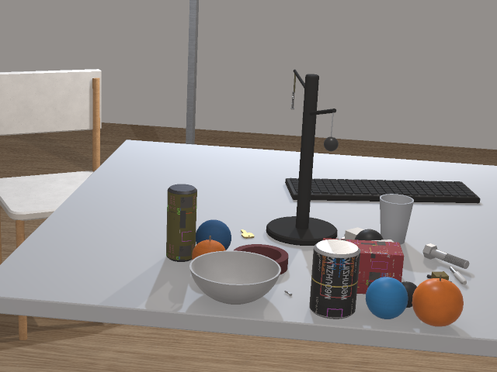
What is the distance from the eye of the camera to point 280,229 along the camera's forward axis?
5.798ft

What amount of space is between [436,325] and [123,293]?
506 millimetres

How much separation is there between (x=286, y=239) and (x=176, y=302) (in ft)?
1.155

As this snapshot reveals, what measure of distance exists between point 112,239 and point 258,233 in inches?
11.33

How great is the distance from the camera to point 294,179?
2.103m

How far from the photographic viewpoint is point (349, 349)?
3077mm

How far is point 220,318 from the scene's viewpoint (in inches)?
55.12

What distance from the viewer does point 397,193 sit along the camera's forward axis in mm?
2032

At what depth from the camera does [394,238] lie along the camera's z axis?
5.724ft

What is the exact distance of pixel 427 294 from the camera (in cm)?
137.1

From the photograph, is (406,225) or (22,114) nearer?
(406,225)

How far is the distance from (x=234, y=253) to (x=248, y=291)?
14.1 cm

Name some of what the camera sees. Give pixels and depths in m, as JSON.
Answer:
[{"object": "keyboard", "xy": [385, 187], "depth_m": 2.076}, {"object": "ball", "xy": [215, 232], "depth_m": 1.613}]

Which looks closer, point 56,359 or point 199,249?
point 199,249

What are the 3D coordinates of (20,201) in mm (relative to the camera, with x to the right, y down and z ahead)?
(-769, 54, 3004)

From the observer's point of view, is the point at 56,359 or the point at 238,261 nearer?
the point at 238,261

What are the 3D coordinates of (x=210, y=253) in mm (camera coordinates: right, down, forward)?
(-65, 114, 1515)

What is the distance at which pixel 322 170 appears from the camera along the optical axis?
7.410 ft
